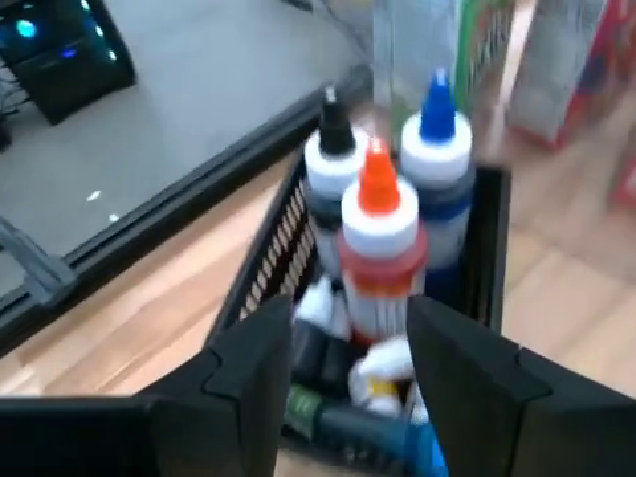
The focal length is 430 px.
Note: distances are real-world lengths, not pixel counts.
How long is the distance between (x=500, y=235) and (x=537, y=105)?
0.410 feet

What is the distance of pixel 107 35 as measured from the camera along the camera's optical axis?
200.6cm

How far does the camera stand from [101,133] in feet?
6.373

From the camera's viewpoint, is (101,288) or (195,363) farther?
(101,288)

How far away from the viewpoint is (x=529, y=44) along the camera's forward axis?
0.247 m

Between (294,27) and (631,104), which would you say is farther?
(294,27)

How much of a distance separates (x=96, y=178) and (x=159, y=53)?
3.190 ft

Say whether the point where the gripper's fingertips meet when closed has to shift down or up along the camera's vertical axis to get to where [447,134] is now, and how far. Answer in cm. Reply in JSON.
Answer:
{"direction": "up", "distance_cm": 5.9}

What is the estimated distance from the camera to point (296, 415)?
0.173 meters

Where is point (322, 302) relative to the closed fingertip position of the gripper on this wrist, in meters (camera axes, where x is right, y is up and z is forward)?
(-0.007, -0.010, 0.093)

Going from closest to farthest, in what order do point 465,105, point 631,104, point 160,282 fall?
point 465,105, point 160,282, point 631,104

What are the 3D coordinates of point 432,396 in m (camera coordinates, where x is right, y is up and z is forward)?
(0.024, -0.033, 0.090)

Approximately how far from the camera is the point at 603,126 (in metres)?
0.294

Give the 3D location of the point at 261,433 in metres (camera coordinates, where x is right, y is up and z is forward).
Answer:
(-0.010, -0.034, 0.074)

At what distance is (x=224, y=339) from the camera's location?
7.9 cm

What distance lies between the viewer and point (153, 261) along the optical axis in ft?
0.900

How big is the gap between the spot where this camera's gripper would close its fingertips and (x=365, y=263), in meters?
0.052

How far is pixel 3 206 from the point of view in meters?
1.715

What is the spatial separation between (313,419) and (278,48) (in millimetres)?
2312

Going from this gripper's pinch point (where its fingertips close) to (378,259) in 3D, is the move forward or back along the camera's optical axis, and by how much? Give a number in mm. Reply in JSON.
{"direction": "forward", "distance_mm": 47}

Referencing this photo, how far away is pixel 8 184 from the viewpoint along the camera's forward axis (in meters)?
1.798

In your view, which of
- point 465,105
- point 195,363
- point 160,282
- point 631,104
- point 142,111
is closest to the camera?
point 195,363

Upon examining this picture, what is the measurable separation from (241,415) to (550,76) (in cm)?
26.4

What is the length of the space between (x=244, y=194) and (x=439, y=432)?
9.34 inches

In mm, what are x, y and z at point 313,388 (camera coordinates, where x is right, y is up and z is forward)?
(-2, -67, 189)

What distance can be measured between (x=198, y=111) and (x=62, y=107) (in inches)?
27.23

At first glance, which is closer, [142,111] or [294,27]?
[142,111]
